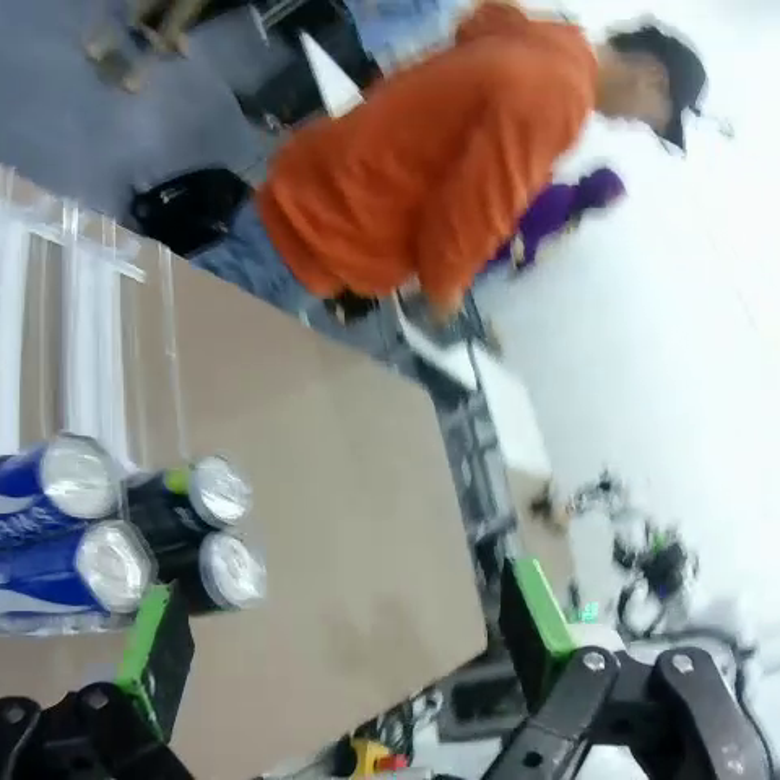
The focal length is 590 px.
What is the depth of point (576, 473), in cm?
424.5
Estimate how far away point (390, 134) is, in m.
0.867
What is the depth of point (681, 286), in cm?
394.9
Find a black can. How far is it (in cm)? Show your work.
Location: (218, 576)
Edges: (200, 547), (231, 609)
Size in pixels = sqrt((231 - 200)^2 + (609 - 547)^2) = 69 px
True size: about 4.7 cm
Distance = focal length * true size / size in pixels = 590 * 4.7 / 69 = 40.2 cm
